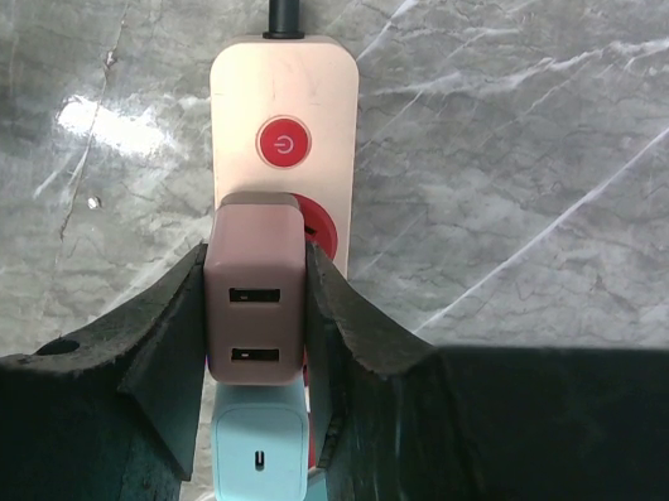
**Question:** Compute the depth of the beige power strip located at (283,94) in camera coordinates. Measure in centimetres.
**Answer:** 15.2

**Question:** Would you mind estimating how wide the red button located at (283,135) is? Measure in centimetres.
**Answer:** 1.6

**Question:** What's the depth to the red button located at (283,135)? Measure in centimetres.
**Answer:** 15.5

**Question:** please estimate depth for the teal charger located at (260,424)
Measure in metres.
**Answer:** 0.139

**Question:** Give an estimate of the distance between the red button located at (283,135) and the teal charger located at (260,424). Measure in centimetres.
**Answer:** 8.5

